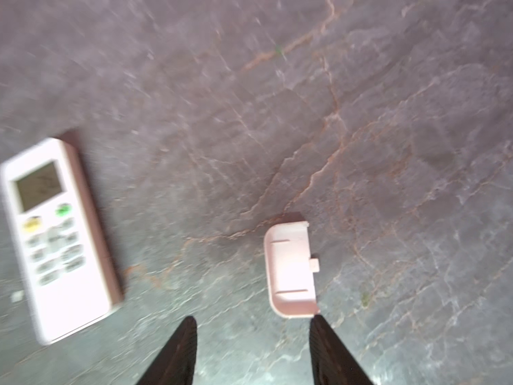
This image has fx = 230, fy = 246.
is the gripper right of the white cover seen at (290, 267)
nope
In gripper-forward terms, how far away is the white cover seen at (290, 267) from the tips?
around 6 cm
